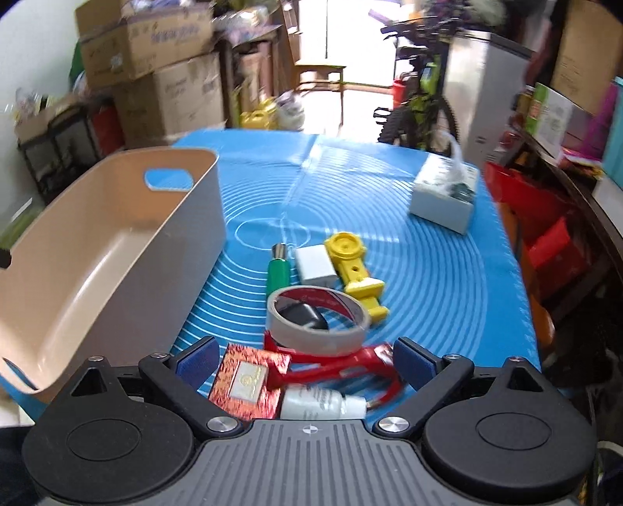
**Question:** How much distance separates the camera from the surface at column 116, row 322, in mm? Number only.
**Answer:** 162

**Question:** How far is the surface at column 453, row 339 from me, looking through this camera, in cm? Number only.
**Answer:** 26.6

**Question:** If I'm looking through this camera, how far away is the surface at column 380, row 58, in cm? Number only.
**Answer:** 236.9

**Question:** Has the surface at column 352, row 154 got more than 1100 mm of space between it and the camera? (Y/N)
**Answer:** N.

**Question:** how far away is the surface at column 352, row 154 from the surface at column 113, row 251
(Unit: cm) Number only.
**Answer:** 45.6

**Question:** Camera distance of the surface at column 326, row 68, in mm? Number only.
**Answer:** 1583

